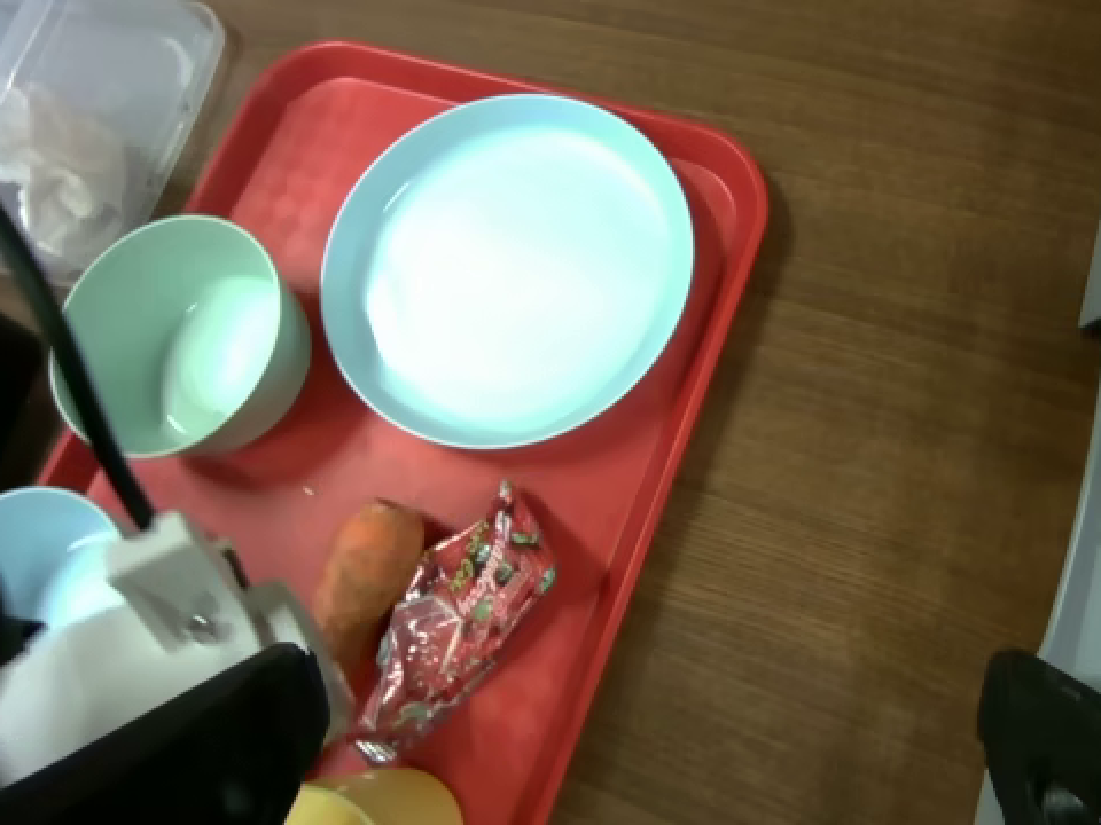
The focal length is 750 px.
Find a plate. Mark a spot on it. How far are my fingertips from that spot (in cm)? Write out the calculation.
Where the fingertips would meet: at (645, 683), depth ~ 9.5 cm
Plate: at (508, 262), depth ~ 37.6 cm
Forward = object depth - fingertip depth = 37.6 - 9.5 = 28.1 cm
Right of the fingertips ~ -7.0 cm
Down from the fingertips ~ -11.0 cm
Total distance = sqrt(forward**2 + right**2 + down**2) = sqrt(28.1**2 + (-7.0)**2 + (-11.0)**2) = 31.0 cm
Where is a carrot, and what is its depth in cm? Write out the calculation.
Location: (375, 553)
Edge pixels: (327, 565), (396, 600)
Span in the image = sqrt((396 - 327)**2 + (600 - 565)**2) = 77 px
True span ~ 3.3 cm
Distance from the camera = focal length * true span / span in the image = 750 * 3.3 / 77 = 32.1 cm
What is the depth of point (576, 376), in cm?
35.5
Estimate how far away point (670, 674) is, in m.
0.322
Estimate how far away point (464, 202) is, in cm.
38.8
